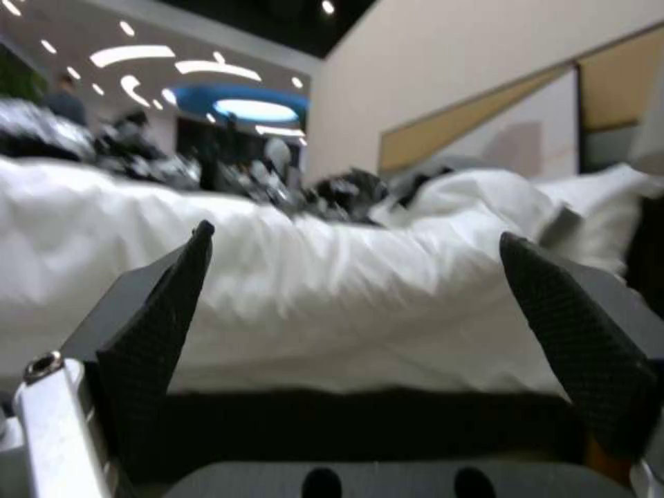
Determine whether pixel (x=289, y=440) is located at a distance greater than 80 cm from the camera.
No
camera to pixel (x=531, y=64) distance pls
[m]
1.302 m
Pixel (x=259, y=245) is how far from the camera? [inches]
20.9 in
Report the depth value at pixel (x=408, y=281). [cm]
59.4 cm
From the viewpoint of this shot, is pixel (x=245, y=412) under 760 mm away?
Yes
